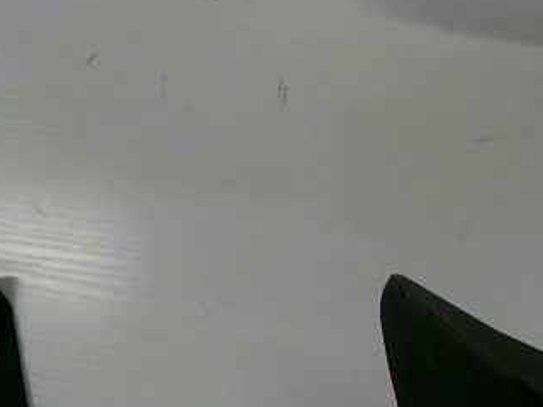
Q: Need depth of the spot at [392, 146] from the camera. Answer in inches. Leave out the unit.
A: 15.6
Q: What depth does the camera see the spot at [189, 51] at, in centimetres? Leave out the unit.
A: 40.1
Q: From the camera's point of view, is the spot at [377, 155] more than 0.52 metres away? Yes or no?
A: No
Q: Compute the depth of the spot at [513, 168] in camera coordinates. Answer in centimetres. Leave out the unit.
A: 39.7
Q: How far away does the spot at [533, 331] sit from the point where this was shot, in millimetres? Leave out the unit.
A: 382
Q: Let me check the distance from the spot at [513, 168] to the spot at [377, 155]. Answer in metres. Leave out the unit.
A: 0.078
